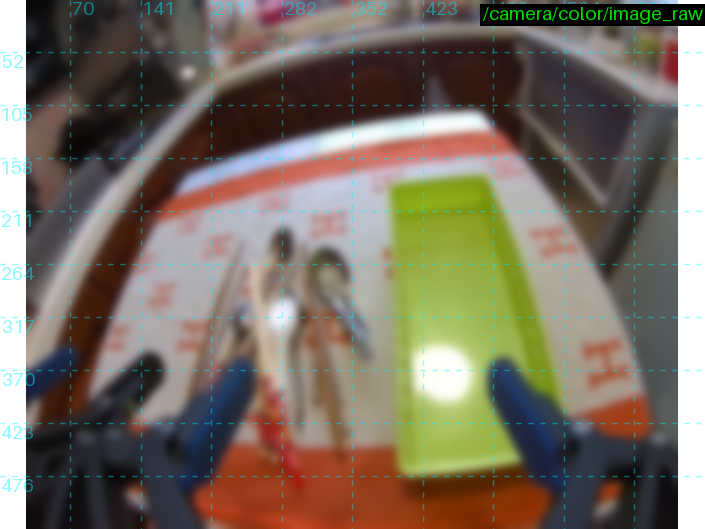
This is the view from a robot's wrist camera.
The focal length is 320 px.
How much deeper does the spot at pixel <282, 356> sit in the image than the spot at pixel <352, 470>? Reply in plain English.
by 0.075 m

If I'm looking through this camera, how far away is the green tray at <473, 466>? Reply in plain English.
Approximately 0.159 m.

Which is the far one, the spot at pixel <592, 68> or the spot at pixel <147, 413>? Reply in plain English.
The spot at pixel <592, 68>, I'd say.

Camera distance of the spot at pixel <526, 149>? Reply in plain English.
Around 1.008 m.

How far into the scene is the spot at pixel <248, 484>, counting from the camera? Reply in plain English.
Around 0.218 m.

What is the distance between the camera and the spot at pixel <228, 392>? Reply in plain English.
Roughly 0.093 m from the viewpoint.

